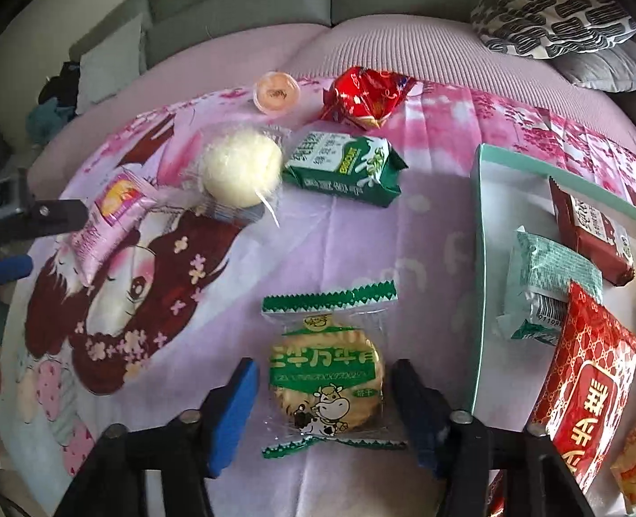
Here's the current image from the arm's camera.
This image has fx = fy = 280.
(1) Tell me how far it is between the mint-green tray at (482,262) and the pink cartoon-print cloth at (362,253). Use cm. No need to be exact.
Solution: 7 centimetres.
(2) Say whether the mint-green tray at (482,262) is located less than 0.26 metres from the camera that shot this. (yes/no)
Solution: Yes.
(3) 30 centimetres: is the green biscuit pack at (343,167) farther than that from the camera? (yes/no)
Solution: No.
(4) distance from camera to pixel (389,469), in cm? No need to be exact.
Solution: 9 centimetres.
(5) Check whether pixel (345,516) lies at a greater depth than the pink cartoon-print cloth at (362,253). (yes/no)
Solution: No.
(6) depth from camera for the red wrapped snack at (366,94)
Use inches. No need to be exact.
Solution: 7 inches.
